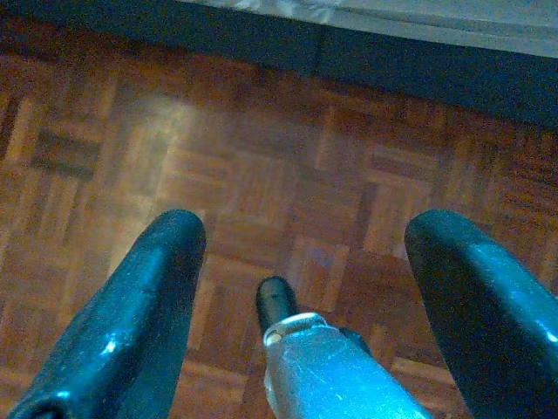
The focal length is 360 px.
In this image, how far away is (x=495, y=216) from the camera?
0.658m

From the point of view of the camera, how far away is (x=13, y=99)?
2.203 feet

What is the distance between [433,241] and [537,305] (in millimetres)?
29

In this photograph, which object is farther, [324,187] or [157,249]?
[324,187]

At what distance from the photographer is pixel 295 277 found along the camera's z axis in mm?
653

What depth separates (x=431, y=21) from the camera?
40.7 centimetres

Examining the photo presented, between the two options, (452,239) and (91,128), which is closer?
(452,239)

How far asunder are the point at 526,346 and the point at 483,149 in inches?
27.55

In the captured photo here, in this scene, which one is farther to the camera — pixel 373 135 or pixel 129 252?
pixel 373 135

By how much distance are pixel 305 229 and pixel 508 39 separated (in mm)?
404

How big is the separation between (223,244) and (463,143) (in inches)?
18.99

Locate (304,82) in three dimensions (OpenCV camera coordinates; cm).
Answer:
(4.7, -23.4, 66.2)

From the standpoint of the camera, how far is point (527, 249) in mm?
657

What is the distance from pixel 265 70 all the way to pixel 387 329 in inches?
20.80

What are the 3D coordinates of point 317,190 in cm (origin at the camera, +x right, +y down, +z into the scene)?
(7.1, -3.3, 65.8)

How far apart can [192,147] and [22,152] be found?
32.0cm

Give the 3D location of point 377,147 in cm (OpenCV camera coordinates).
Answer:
(18.3, -11.2, 66.0)

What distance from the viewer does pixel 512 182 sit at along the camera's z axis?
2.157ft

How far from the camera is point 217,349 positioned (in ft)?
2.120

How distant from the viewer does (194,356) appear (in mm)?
643

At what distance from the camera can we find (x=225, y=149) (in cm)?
66.3
